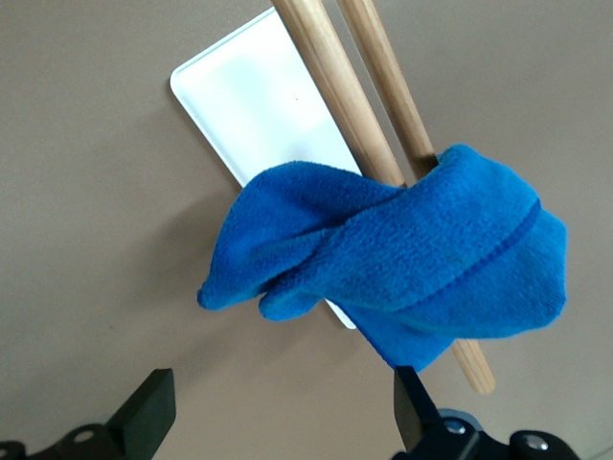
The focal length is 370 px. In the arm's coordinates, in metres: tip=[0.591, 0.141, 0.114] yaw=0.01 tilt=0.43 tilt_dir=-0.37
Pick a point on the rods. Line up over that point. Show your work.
Rods: pixel (331, 78)
Going straight down, the gripper lands at: (230, 283)
Offset right in the image ~ 0.018 m
Offset up in the image ~ 0.122 m
Image right, in the arm's axes = (cos(yaw), sin(yaw)) = (cos(0.01), sin(0.01)) = (1.000, 0.010)
Image up, in the arm's axes = (-sin(yaw), cos(yaw)) = (-0.010, 1.000)
Move = offset right * image right + offset up * image up = 0.018 * (1.000, 0.010) + 0.122 * (-0.010, 1.000) = (0.017, 0.122) m
Target = tip + move = (0.591, 0.141) + (0.017, 0.122) = (0.608, 0.263) m
Distance to move = sqrt(0.017**2 + 0.122**2) = 0.123 m
Lined up to begin with (within 0.02 m)? 0.123 >= 0.02, so no
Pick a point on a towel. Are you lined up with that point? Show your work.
Towel: pixel (412, 259)
Going straight down, the gripper lands at: (230, 283)
Offset right in the image ~ 0.040 m
Offset up in the image ~ 0.058 m
Image right, in the arm's axes = (cos(yaw), sin(yaw)) = (cos(0.01), sin(0.01)) = (1.000, 0.010)
Image up, in the arm's axes = (-sin(yaw), cos(yaw)) = (-0.010, 1.000)
Move = offset right * image right + offset up * image up = 0.040 * (1.000, 0.010) + 0.058 * (-0.010, 1.000) = (0.039, 0.058) m
Target = tip + move = (0.591, 0.141) + (0.039, 0.058) = (0.630, 0.199) m
Distance to move = sqrt(0.039**2 + 0.058**2) = 0.070 m
Lined up (within 0.02 m)? 0.070 >= 0.02, so no
